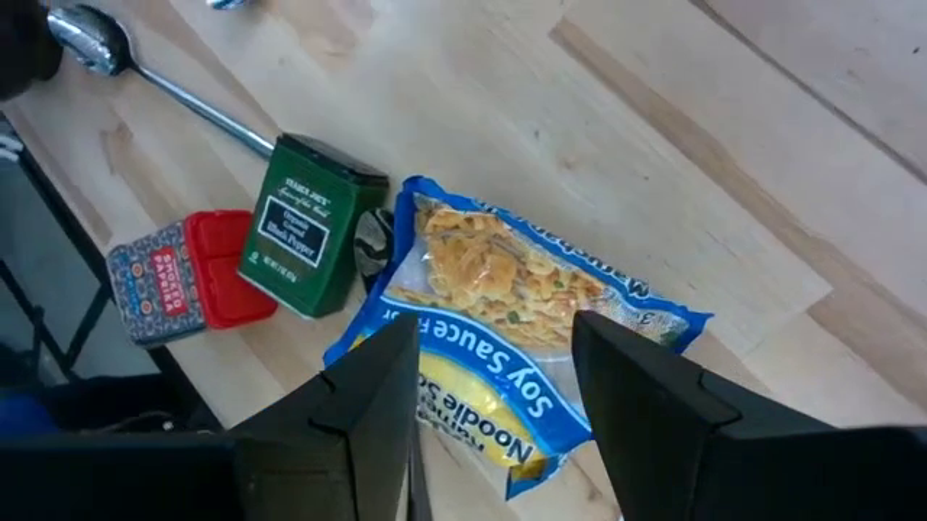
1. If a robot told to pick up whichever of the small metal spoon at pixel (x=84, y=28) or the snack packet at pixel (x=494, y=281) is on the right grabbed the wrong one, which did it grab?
the small metal spoon
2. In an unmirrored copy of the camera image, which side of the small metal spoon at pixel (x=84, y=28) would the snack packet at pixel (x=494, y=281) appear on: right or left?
right
